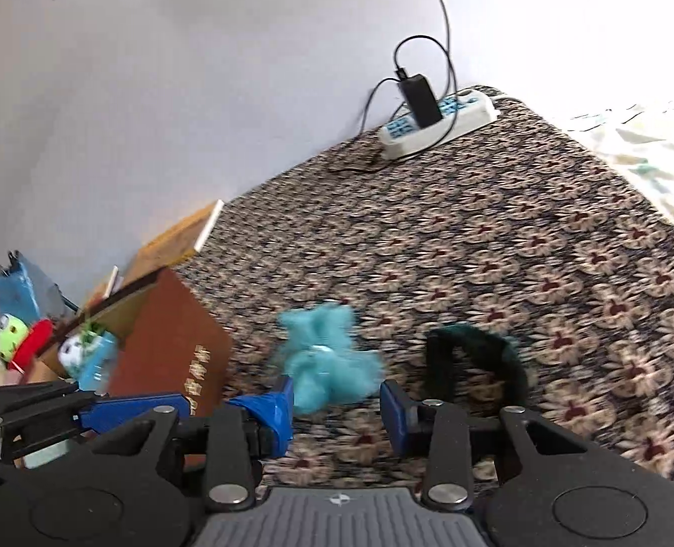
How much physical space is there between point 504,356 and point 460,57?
1.973ft

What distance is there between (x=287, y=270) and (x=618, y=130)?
0.626 metres

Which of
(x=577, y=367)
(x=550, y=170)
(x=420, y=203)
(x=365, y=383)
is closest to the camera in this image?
(x=577, y=367)

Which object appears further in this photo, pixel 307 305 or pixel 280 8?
pixel 280 8

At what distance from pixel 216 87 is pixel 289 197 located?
27.1cm

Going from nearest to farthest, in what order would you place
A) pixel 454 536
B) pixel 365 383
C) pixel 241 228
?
pixel 454 536 → pixel 365 383 → pixel 241 228

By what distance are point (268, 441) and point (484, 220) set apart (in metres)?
0.302

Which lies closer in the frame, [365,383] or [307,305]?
[365,383]

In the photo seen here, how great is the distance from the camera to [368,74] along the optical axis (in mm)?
616

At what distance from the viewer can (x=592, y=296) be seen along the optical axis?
0.217 m

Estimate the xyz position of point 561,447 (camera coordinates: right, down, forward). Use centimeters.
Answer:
(5.0, 3.8, 6.5)

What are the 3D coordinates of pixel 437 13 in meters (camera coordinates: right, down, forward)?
(0.175, -0.469, 0.535)

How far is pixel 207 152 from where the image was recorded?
0.700m

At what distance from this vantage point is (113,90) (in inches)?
23.50

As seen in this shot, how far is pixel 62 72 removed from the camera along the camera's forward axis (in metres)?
0.550

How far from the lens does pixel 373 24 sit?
55.5 cm

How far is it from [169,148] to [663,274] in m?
0.805

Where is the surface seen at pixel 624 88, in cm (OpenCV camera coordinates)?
(62.6, -42.0, 56.5)

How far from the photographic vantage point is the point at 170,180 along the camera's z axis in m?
0.732

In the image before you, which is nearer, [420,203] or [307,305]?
[307,305]

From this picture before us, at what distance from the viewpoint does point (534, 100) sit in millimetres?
618

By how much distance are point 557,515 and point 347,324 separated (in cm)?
23.9

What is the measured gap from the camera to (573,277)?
23.6 centimetres
